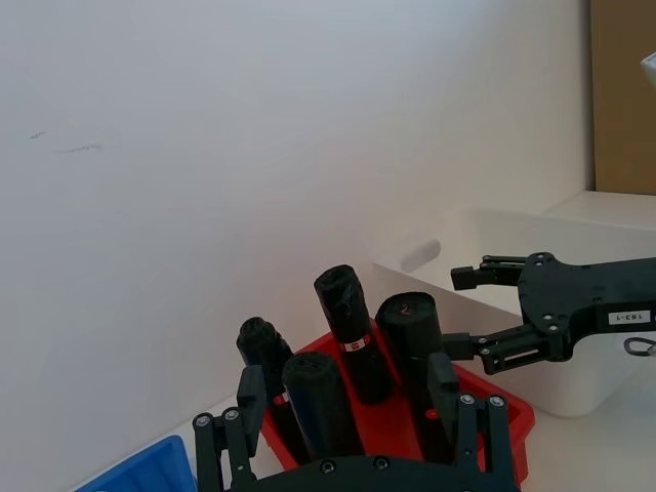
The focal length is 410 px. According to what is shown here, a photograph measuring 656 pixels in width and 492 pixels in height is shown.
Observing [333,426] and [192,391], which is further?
[192,391]

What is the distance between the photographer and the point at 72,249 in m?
0.418

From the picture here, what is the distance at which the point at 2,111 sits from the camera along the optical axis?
1.224 ft

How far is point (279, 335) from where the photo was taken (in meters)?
0.369

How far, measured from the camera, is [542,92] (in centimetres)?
72.6

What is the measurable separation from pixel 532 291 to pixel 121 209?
0.403 meters

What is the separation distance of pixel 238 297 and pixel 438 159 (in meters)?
0.373

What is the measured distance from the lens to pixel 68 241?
1.362ft

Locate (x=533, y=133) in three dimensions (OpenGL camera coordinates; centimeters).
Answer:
(37.2, 19.5, -73.4)

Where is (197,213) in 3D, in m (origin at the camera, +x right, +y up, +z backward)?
(-0.156, 0.031, -0.475)

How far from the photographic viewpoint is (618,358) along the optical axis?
350 millimetres

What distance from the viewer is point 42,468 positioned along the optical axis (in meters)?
0.441

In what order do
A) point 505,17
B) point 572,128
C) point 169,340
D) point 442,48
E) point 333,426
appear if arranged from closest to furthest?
point 333,426 < point 169,340 < point 442,48 < point 505,17 < point 572,128

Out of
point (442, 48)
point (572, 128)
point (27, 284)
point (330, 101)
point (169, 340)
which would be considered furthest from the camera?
point (572, 128)

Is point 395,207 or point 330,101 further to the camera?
point 395,207

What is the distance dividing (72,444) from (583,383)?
1.736 feet

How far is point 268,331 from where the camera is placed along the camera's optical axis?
360 millimetres

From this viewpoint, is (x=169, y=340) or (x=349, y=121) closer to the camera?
(x=169, y=340)

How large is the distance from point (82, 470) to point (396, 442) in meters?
0.363

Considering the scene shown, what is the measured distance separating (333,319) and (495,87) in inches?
19.99

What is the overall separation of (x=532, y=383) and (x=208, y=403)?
386 mm

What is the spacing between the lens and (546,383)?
35.2 centimetres

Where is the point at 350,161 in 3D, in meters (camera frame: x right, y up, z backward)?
(0.028, 0.110, -0.563)
